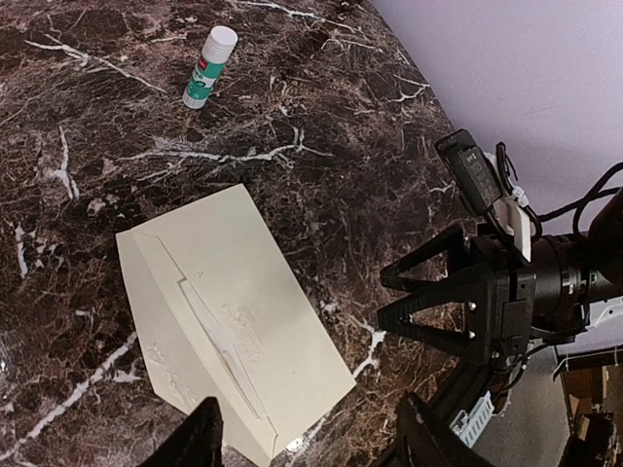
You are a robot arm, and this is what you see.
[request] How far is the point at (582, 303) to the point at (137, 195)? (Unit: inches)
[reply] From the point at (582, 303) to the point at (137, 195) it is 13.9 inches.
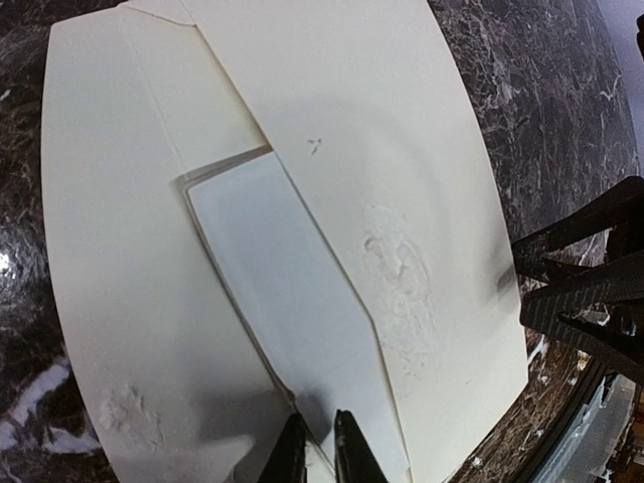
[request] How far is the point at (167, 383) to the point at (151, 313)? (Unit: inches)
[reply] From the point at (167, 383) to the point at (151, 313) it is 0.7 inches.
